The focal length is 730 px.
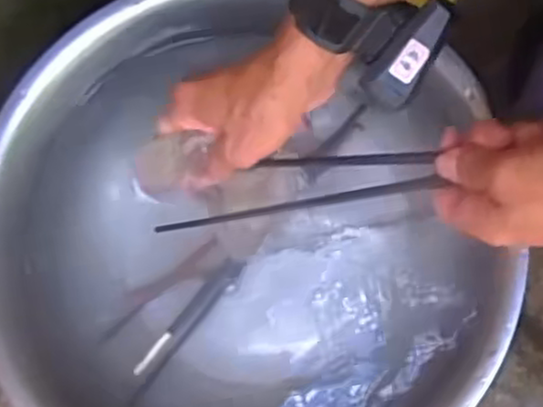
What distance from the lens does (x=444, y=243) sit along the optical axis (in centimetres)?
51.6

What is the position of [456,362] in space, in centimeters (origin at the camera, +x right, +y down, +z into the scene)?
(12.8, 10.9, 49.0)

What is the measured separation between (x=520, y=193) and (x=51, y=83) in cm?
34.2

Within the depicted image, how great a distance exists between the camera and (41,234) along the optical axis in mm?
560

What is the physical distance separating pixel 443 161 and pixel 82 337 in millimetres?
305

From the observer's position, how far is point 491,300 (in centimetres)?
49.4

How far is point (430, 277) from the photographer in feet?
1.683

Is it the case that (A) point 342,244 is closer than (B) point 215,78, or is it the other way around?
(B) point 215,78

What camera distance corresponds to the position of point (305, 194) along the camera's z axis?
563 mm

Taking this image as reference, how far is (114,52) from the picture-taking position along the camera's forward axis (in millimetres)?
552

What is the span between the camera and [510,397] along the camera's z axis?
1.835ft

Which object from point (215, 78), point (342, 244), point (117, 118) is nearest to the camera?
point (215, 78)

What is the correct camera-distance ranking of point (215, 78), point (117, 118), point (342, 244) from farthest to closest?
point (117, 118) → point (342, 244) → point (215, 78)

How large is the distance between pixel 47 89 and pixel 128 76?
2.28 inches

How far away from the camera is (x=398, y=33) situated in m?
0.418

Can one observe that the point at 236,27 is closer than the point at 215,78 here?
No

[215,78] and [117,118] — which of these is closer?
[215,78]

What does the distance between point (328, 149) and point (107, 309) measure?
212 millimetres

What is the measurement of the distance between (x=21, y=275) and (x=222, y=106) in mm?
198

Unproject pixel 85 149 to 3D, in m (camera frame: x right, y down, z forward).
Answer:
(-0.135, -0.041, 0.572)

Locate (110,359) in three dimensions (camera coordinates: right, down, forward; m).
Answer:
(-0.117, 0.116, 0.573)

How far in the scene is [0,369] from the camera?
0.527 meters

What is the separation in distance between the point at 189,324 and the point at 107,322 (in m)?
0.060
